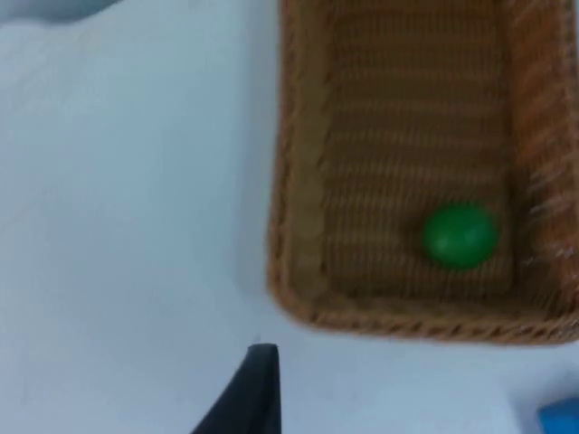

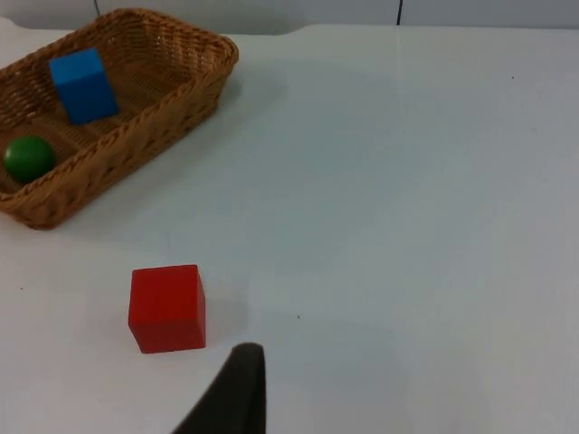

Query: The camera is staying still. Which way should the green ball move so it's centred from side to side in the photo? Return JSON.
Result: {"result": "right"}
